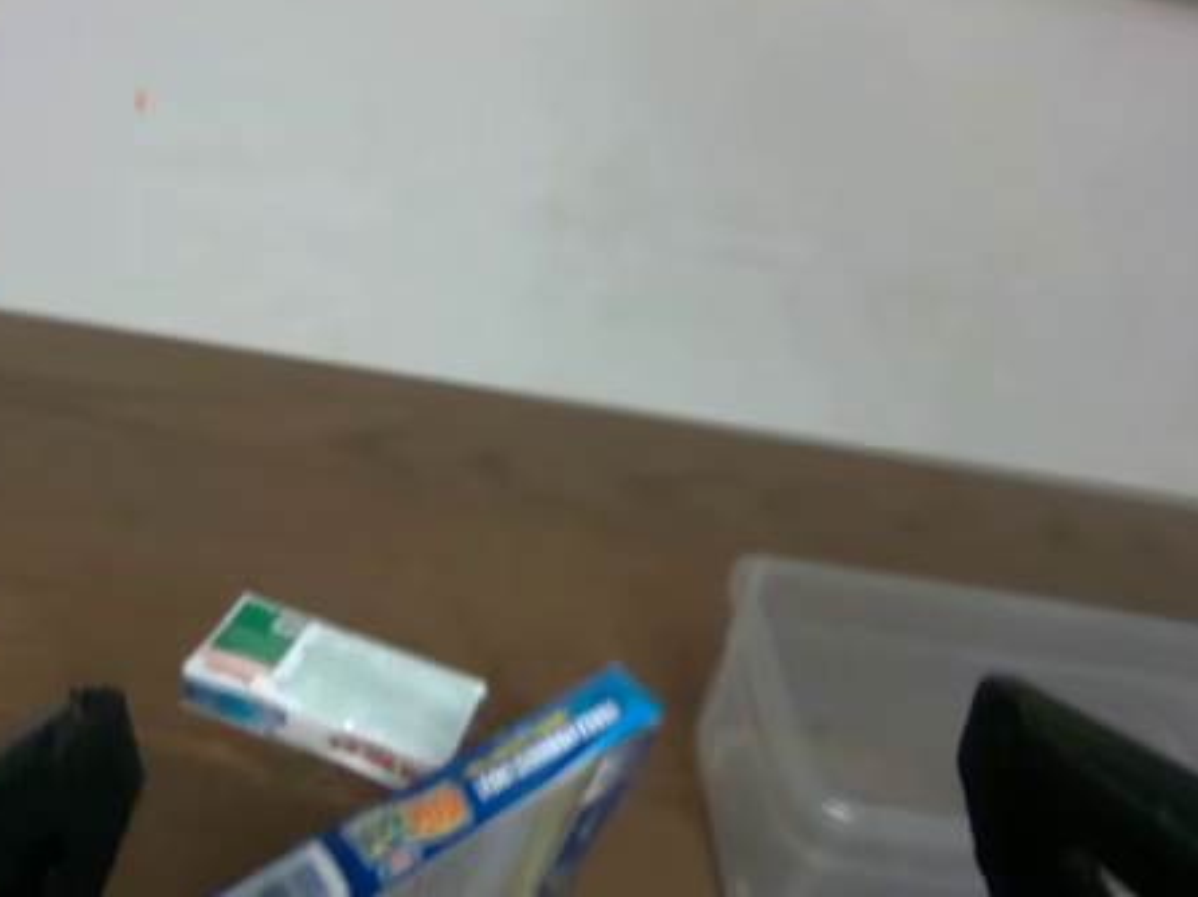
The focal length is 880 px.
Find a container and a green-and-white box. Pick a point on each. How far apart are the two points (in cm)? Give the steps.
Container: at (863, 651), depth ≈ 39.7 cm
Green-and-white box: at (326, 691), depth ≈ 36.6 cm
Difference across the image ≈ 23.8 cm
Depth difference = 39.7 − 36.6 = 3.1 cm
Total distance = √(difference across the image² + depth difference²) = √(23.8² + 3.1²) = 24.0 cm
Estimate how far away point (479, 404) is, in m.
0.653
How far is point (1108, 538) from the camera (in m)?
0.683
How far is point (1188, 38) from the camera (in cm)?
56.5
